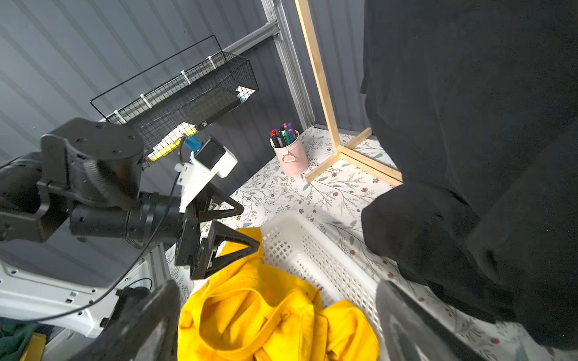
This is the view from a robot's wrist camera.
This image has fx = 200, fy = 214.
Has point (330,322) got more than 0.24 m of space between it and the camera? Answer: Yes.
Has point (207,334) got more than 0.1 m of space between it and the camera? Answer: Yes.
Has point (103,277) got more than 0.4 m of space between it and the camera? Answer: Yes.
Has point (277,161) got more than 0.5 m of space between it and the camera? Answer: Yes.
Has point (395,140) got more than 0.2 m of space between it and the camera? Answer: Yes.
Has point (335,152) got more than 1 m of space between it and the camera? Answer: No.
